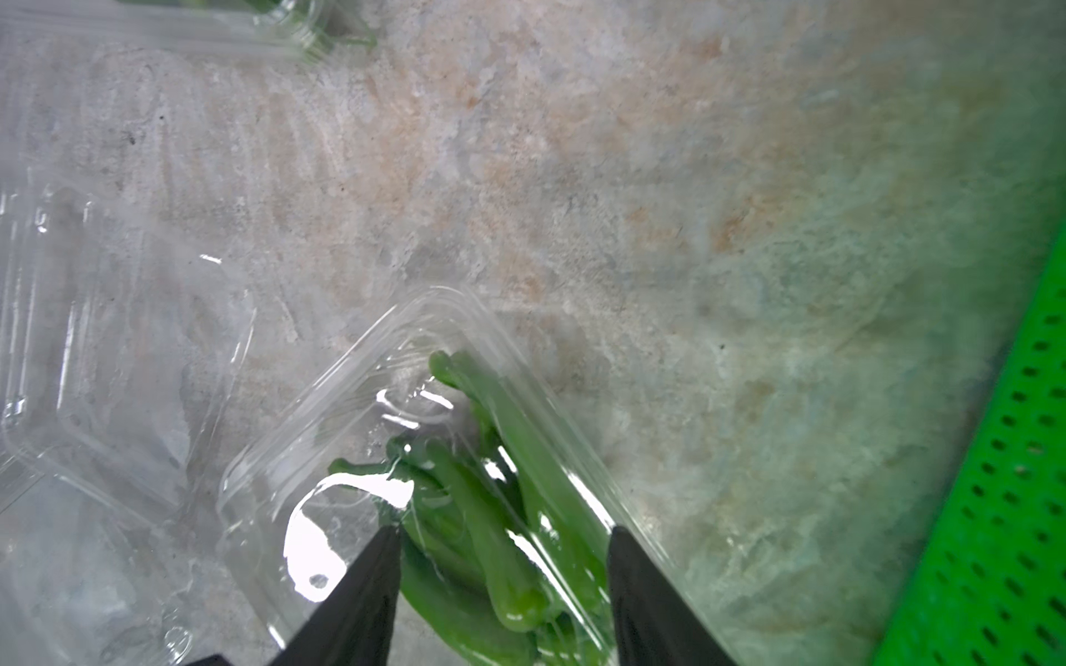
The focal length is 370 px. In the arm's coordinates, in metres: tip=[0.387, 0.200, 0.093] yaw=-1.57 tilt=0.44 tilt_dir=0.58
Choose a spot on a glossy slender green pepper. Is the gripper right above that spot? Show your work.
Glossy slender green pepper: at (435, 595)
Spot straight below the gripper: (561, 433)
Gap right in the image ≈ -0.042 m
Gap up in the image ≈ -0.051 m
Image right, in the arm's axes = (cos(yaw), sin(yaw)) = (cos(-1.57), sin(-1.57)) = (0.001, -1.000)
Image up, in the arm's axes = (-sin(yaw), cos(yaw)) = (1.000, 0.001)
Move = gap right × image right + gap up × image up = -0.042 × (0.001, -1.000) + (-0.051) × (1.000, 0.001) = (-0.051, 0.042) m
Target = tip + move = (0.387, 0.200) + (-0.051, 0.042) = (0.336, 0.242) m
Distance to move = √((-0.051)² + 0.042²) = 0.066 m
Lined up (within 0.02 m)? 0.066 ≥ 0.02, so no
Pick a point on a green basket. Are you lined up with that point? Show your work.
Green basket: at (941, 632)
Spot straight below the gripper: (561, 433)
Gap right in the image ≈ 0.126 m
Gap up in the image ≈ -0.039 m
Image right, in the arm's axes = (cos(yaw), sin(yaw)) = (cos(-1.57), sin(-1.57)) = (0.001, -1.000)
Image up, in the arm's axes = (-sin(yaw), cos(yaw)) = (1.000, 0.001)
Move = gap right × image right + gap up × image up = 0.126 × (0.001, -1.000) + (-0.039) × (1.000, 0.001) = (-0.039, -0.126) m
Target = tip + move = (0.387, 0.200) + (-0.039, -0.126) = (0.348, 0.074) m
Distance to move = √((-0.039)² + (-0.126)²) = 0.132 m
Lined up (within 0.02 m)? 0.132 ≥ 0.02, so no
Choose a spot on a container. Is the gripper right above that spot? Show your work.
Container: at (361, 392)
Spot straight below the gripper: (561, 433)
Gap right in the image ≈ -0.105 m
Gap up in the image ≈ 0.011 m
Image right, in the arm's axes = (cos(yaw), sin(yaw)) = (cos(-1.57), sin(-1.57)) = (0.001, -1.000)
Image up, in the arm's axes = (-sin(yaw), cos(yaw)) = (1.000, 0.001)
Move = gap right × image right + gap up × image up = -0.105 × (0.001, -1.000) + 0.011 × (1.000, 0.001) = (0.011, 0.105) m
Target = tip + move = (0.387, 0.200) + (0.011, 0.105) = (0.398, 0.305) m
Distance to move = √(0.011² + 0.105²) = 0.106 m
Lined up (within 0.02 m)? 0.106 ≥ 0.02, so no
